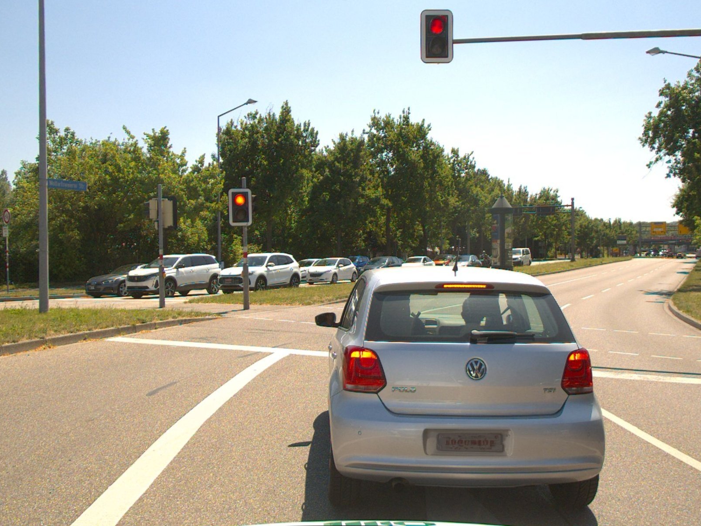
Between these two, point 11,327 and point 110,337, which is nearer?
point 11,327

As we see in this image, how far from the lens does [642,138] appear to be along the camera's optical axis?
3720 cm

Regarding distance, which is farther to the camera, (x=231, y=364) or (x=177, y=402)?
(x=231, y=364)

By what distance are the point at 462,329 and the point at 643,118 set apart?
3579 cm

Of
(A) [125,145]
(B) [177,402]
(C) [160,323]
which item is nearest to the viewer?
(B) [177,402]

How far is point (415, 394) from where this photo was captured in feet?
13.1

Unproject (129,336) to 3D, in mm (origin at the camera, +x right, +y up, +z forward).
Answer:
(-4198, -1336, 13390)

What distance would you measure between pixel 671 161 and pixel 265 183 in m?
23.6

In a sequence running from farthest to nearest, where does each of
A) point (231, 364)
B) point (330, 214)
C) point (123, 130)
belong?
point (330, 214) > point (123, 130) > point (231, 364)

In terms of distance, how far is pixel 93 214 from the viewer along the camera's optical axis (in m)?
40.6

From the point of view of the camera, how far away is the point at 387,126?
61.9 metres

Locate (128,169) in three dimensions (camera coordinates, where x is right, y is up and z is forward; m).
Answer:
(-12.39, 4.96, 39.32)

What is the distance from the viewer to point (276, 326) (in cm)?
1532

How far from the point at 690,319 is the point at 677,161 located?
17638 mm

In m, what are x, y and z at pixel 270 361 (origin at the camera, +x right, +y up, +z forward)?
(-1.19, -1.39, 10.48)

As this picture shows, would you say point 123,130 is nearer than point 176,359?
No

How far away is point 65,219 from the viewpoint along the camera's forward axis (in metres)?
37.2

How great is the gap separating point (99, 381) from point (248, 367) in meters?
2.07

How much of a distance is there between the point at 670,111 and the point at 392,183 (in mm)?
28414

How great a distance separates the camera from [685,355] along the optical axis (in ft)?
38.9

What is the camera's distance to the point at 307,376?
9257 mm

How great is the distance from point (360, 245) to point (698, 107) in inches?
1632

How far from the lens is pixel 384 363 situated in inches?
159
